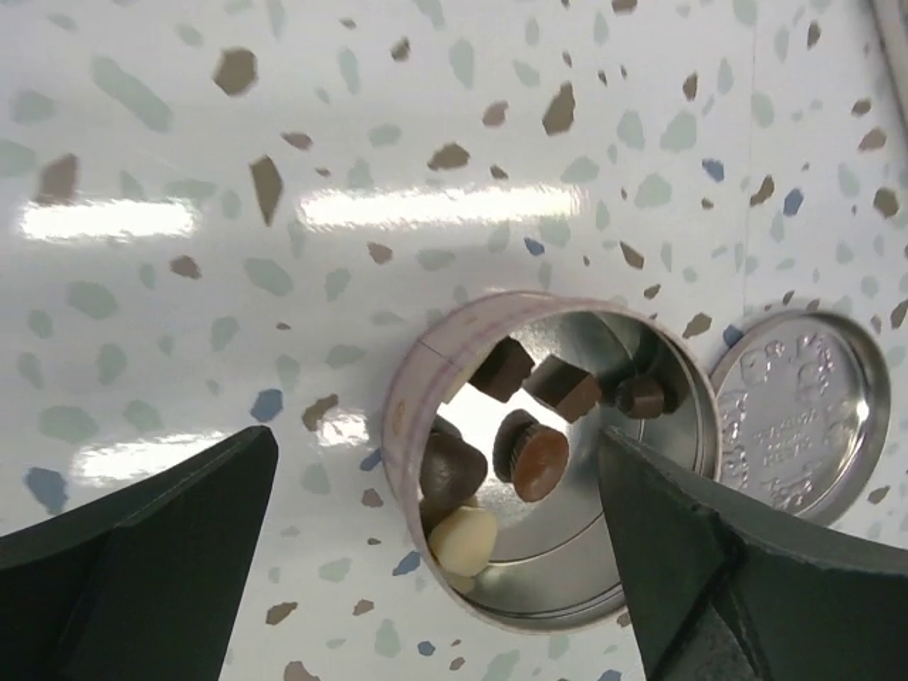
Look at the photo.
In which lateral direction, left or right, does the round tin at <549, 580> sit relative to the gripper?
right
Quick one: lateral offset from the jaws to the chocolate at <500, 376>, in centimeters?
2.4 right
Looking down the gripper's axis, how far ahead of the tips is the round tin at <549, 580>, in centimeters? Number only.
1.1
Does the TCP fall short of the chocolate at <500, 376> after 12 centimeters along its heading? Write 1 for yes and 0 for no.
0
